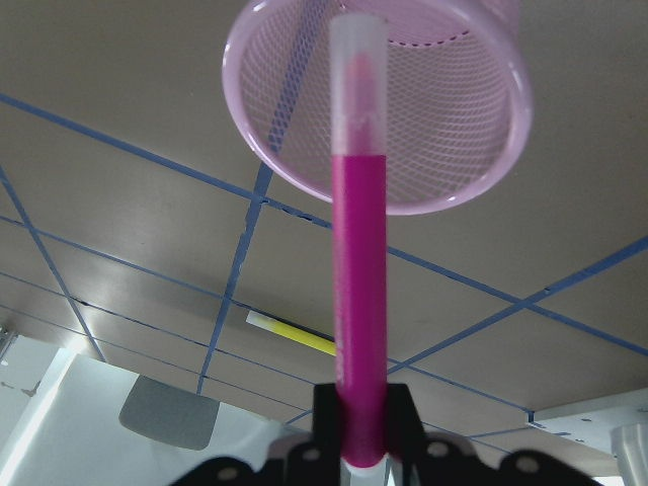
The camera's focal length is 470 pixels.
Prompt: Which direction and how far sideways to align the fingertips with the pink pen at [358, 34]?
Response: Approximately 3mm to the left.

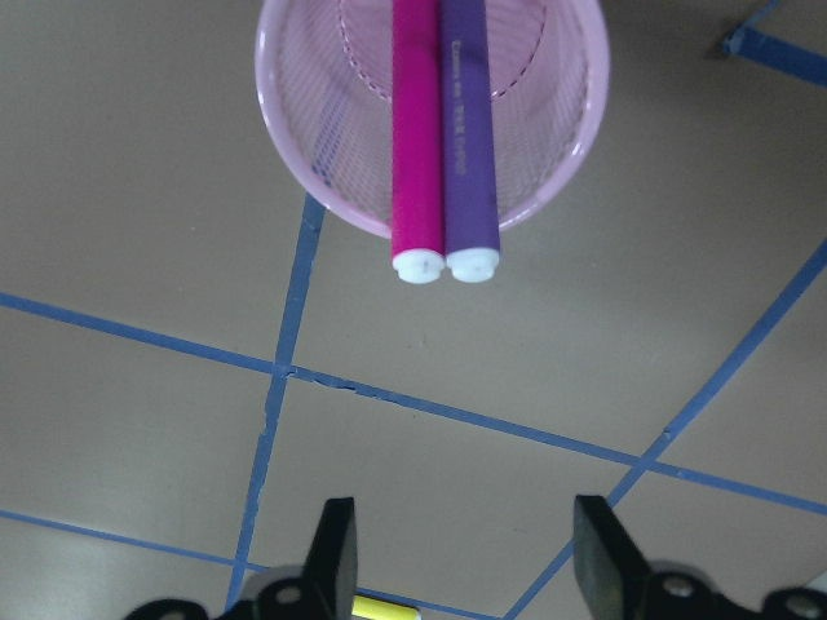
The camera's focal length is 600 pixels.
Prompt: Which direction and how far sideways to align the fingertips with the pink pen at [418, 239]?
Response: Approximately 12mm to the left.

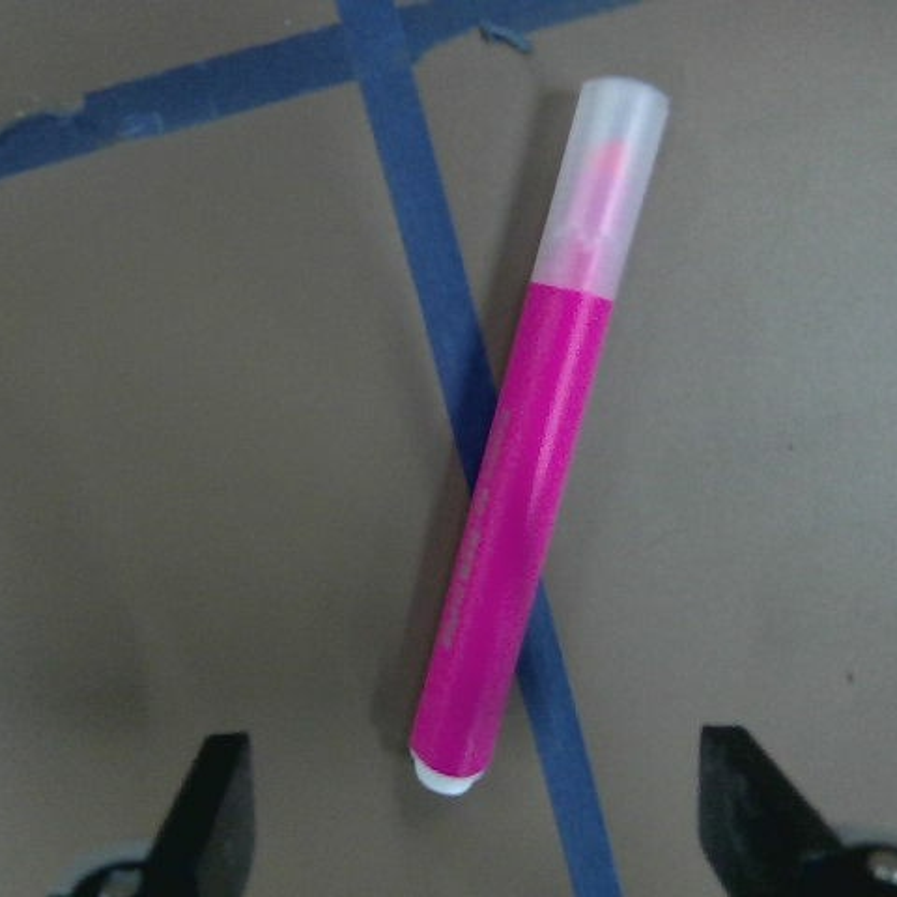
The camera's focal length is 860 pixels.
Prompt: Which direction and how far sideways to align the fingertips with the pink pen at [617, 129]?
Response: Approximately 24mm to the right.

